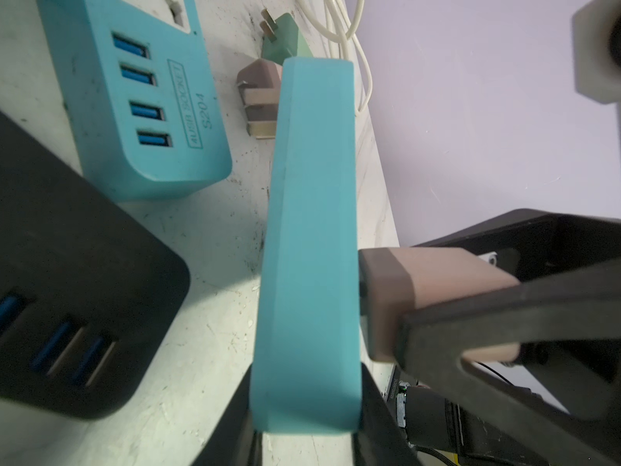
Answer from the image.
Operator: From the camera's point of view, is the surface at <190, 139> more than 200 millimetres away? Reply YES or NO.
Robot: NO
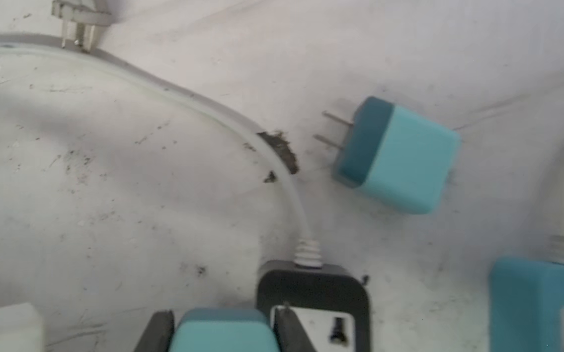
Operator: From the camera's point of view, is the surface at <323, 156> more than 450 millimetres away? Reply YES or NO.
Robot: NO
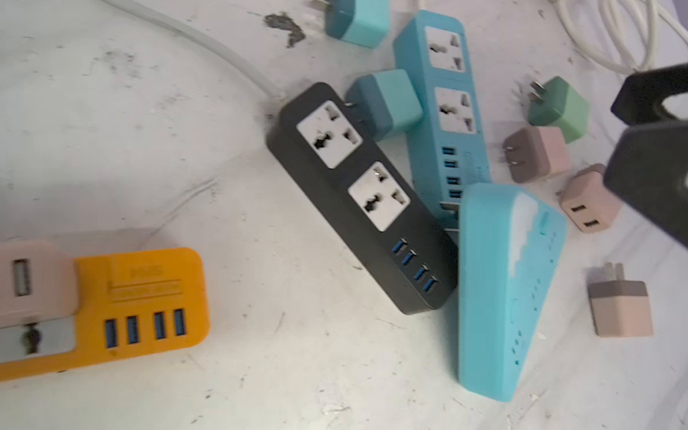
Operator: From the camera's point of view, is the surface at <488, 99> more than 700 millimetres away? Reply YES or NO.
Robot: NO
